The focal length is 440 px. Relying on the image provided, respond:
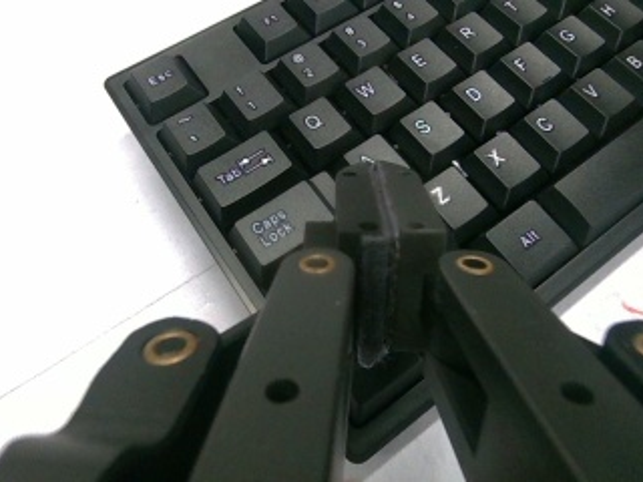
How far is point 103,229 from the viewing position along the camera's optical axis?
13.3 cm

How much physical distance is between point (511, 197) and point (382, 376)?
0.183 feet

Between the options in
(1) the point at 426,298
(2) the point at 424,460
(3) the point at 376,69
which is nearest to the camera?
(1) the point at 426,298

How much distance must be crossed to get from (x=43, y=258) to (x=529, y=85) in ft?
0.485

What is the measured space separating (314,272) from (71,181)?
0.352ft

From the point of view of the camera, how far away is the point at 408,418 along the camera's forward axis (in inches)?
3.66

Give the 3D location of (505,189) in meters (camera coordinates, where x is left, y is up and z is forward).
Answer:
(-0.047, 0.013, 0.108)

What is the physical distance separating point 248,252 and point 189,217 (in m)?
0.020

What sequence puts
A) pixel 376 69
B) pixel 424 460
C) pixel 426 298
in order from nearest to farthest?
pixel 426 298, pixel 424 460, pixel 376 69

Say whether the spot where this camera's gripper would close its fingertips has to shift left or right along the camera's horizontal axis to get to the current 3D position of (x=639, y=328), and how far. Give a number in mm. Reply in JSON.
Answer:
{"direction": "right", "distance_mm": 34}

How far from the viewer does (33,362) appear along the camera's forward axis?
0.117 metres

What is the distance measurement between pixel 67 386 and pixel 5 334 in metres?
0.025

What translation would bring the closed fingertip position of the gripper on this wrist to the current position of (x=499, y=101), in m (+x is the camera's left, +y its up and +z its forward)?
(-0.039, 0.034, 0.011)

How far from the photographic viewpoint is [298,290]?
0.065 m

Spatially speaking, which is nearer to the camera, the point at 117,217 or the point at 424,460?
the point at 424,460

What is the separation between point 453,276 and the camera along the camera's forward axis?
0.067m

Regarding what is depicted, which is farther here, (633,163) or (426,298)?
(633,163)

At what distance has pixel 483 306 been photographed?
60mm

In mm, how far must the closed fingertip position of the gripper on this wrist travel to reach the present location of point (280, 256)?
21

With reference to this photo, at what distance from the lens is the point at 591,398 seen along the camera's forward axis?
46 millimetres

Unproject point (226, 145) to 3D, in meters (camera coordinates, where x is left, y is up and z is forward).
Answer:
(0.026, 0.026, 0.120)

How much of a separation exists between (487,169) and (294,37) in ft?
0.233

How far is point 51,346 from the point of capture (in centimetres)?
11.9

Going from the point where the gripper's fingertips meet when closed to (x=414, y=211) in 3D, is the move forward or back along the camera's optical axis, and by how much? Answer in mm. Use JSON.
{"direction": "back", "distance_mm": 31}

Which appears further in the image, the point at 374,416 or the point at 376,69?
the point at 376,69

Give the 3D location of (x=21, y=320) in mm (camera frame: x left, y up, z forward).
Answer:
(82, -22, 122)

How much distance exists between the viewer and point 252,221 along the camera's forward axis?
0.108 metres
